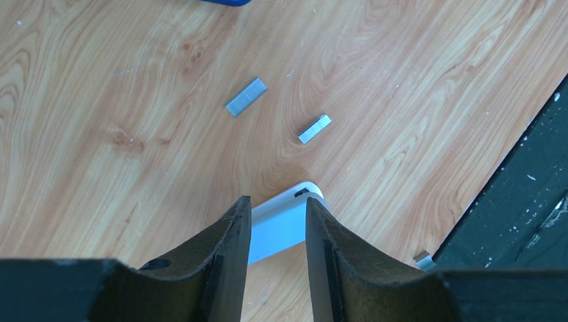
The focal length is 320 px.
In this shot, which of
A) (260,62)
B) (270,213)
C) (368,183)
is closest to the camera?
(270,213)

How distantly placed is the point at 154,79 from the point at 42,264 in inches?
9.62

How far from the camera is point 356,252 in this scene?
8.4 cm

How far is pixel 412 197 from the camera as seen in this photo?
0.279 m

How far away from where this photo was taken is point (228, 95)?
25.7 cm

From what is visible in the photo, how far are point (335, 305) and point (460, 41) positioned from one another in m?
0.267

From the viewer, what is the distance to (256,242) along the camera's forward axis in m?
0.229

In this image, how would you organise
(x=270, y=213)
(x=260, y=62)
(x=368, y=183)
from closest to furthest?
1. (x=270, y=213)
2. (x=260, y=62)
3. (x=368, y=183)

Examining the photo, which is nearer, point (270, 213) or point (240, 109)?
point (270, 213)

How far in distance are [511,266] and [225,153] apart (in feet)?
0.926

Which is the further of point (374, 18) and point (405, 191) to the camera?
point (405, 191)

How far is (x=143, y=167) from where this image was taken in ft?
0.859

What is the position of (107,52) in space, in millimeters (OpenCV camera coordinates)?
(-140, -86, 247)

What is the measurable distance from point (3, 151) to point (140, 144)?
11.2 cm

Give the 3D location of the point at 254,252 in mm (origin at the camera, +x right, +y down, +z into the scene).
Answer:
(-22, 68, 231)

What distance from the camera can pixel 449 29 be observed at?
25.9cm

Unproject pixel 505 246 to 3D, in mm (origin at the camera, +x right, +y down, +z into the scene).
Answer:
(204, 79, 288)

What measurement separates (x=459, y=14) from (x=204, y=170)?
0.806ft

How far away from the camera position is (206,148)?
0.263 meters

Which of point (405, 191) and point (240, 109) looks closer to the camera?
point (240, 109)

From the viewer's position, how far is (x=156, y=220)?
0.269 metres

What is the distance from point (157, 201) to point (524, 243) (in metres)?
0.333

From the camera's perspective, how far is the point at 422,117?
26.9 centimetres
